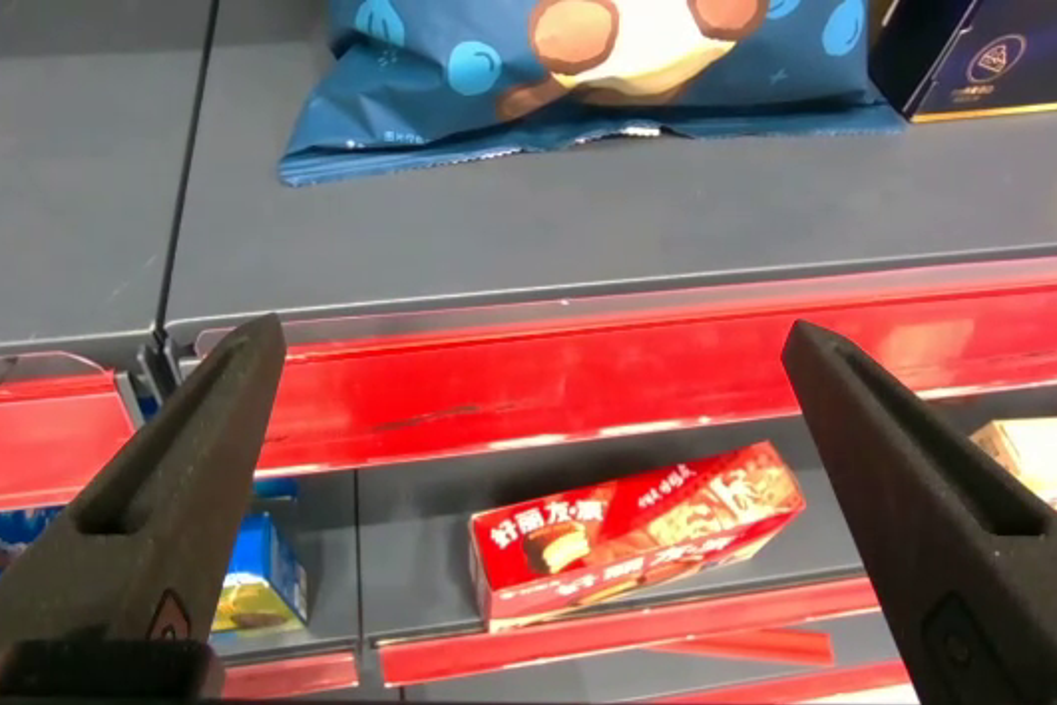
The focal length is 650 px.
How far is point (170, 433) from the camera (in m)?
0.088
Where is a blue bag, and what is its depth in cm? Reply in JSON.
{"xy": [554, 58], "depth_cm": 17.7}
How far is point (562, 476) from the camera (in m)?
0.579
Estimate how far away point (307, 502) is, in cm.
56.8
